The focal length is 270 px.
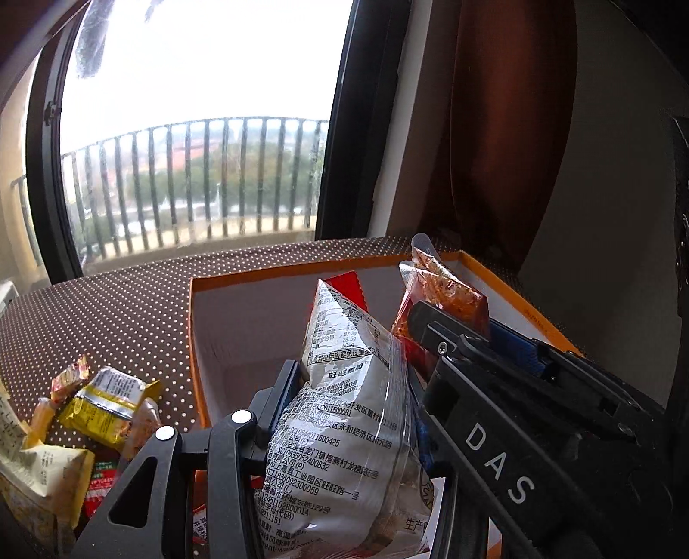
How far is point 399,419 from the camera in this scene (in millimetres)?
83

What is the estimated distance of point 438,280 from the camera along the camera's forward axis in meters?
0.142

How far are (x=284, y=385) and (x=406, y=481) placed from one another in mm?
56

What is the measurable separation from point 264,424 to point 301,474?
0.081 ft

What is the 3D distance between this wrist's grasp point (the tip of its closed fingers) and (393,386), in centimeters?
4.1

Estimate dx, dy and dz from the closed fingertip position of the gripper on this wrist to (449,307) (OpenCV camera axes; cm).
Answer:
(5.3, -2.8, 0.5)

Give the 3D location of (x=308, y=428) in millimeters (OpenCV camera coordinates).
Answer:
(-12, 39, 72)

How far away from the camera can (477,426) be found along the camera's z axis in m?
0.062

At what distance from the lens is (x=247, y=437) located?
0.073 m

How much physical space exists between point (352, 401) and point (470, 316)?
3.24 inches

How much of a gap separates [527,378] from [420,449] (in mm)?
43

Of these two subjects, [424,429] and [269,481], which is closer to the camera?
[269,481]

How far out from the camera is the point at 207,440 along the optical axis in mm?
68

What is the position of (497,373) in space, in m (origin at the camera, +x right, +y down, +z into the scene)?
(0.049, 0.026, 0.077)

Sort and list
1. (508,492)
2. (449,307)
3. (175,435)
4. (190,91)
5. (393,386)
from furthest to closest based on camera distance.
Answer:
(190,91)
(449,307)
(393,386)
(175,435)
(508,492)

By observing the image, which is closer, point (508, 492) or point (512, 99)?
point (508, 492)

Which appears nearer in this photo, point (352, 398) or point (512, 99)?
point (352, 398)

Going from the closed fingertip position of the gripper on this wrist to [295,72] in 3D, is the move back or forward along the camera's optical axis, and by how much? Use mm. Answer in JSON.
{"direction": "forward", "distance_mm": 282}

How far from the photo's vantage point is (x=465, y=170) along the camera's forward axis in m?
0.555

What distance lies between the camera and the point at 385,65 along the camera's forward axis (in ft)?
1.473

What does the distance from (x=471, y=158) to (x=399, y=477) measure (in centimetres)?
66.5

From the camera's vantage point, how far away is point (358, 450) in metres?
0.067

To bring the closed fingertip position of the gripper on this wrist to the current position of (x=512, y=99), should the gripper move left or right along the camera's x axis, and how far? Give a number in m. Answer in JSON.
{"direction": "right", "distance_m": 0.351}

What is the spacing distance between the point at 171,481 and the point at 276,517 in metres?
0.030

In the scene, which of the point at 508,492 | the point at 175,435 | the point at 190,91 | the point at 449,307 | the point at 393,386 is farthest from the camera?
the point at 190,91

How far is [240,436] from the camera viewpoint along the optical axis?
0.071 meters

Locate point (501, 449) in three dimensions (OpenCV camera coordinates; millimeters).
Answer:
(38, 38, 51)
